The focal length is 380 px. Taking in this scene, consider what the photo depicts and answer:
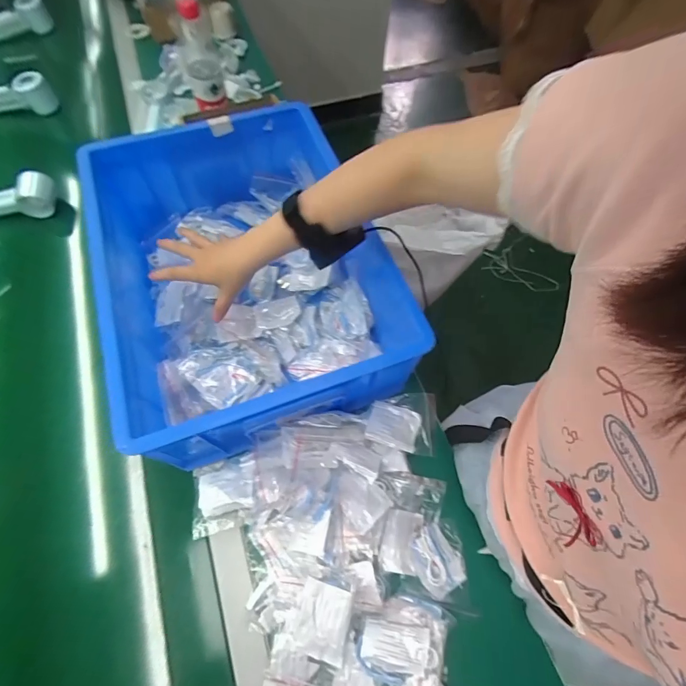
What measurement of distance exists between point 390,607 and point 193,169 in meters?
0.69

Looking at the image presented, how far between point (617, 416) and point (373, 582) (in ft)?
1.21

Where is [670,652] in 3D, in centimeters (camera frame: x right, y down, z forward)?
(15.1, 14.2, 17.4)

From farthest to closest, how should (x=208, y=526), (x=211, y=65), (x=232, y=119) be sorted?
(x=211, y=65) > (x=232, y=119) > (x=208, y=526)

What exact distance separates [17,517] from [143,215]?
2.174 feet

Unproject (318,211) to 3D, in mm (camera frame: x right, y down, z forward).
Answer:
(-24, -130, 374)

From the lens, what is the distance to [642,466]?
0.17 m

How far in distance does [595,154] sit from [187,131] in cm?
57.8

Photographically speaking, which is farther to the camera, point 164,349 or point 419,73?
point 419,73

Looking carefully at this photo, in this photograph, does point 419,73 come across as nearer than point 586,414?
No

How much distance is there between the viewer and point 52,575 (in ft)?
2.50

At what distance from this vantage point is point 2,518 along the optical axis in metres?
0.74

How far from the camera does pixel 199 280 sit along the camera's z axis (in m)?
0.47

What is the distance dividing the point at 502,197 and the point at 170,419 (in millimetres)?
436

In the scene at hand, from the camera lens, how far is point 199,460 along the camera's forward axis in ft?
1.65

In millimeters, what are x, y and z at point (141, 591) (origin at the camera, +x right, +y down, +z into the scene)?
(-444, 548, 836)

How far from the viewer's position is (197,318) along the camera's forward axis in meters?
0.57

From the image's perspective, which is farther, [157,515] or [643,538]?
[157,515]

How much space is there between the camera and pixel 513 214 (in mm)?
237

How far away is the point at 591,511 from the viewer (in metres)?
0.21

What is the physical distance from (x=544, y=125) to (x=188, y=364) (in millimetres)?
484

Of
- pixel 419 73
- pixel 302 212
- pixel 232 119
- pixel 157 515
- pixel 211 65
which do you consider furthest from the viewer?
pixel 419 73

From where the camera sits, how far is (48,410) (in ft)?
2.82
